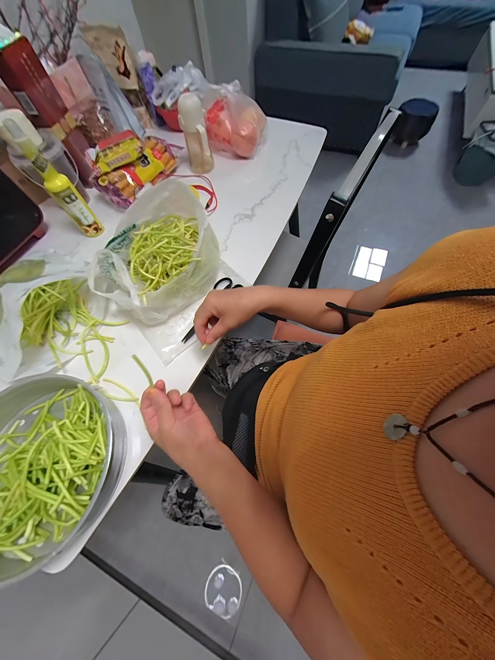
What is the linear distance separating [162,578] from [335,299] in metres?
1.222

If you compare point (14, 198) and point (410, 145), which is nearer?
point (14, 198)

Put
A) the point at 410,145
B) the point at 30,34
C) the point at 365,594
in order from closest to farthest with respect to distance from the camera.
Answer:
the point at 365,594 < the point at 30,34 < the point at 410,145

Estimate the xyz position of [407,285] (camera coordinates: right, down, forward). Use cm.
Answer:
(16.2, -4.5, 23.0)

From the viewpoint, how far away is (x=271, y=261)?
0.931m

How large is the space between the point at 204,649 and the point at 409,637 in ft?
3.399

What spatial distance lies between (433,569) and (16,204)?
90.6cm

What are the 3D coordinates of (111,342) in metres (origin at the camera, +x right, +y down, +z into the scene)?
(-0.286, 0.026, 0.477)

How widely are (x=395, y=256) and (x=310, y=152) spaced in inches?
47.45

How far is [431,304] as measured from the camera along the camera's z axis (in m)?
0.203

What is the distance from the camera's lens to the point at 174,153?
0.715 m

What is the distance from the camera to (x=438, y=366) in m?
0.178

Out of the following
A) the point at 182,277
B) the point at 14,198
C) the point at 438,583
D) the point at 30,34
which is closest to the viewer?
the point at 438,583

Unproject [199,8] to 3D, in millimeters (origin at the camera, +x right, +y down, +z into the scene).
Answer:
(-316, -2126, 1503)

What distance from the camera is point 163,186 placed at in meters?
0.465

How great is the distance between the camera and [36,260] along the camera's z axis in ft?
1.715

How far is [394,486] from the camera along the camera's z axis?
16.6cm

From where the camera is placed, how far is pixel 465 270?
0.616 feet

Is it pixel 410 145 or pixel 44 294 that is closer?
pixel 44 294

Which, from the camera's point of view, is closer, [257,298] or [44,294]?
[257,298]

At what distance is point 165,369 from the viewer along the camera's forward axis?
44.6cm

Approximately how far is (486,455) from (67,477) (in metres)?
0.466

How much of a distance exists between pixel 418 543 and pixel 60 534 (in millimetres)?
465
